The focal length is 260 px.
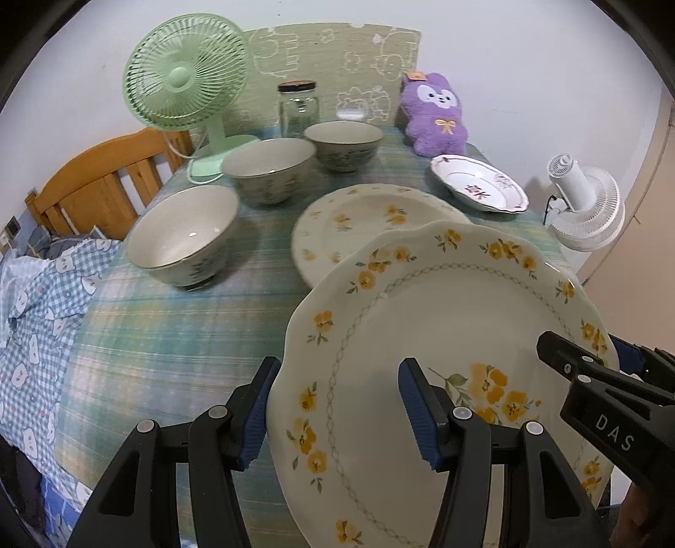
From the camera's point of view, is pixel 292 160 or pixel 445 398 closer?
pixel 445 398

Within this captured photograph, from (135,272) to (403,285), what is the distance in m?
0.329

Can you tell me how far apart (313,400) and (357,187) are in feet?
0.864

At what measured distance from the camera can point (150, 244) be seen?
215 mm

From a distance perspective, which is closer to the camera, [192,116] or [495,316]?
[495,316]

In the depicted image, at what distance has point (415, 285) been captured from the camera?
144 mm

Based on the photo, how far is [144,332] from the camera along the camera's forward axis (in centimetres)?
21.4

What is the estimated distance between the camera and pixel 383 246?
0.449 feet

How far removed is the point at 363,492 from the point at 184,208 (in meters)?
0.302

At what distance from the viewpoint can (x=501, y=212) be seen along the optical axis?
0.339 meters

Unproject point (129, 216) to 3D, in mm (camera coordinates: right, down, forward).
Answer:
(-705, -259, 623)

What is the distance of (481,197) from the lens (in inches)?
13.90

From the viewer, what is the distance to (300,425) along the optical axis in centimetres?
9.4

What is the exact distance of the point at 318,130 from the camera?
365 millimetres

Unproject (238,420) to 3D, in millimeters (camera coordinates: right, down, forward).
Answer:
(-33, 41, 72)

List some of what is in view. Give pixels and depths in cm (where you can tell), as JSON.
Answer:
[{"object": "wooden headboard", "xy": [101, 181]}, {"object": "glass jar", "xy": [297, 107]}, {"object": "green fan", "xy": [185, 84]}, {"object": "purple plush toy", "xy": [434, 113], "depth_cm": 39.0}]

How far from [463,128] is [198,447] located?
59.6 cm
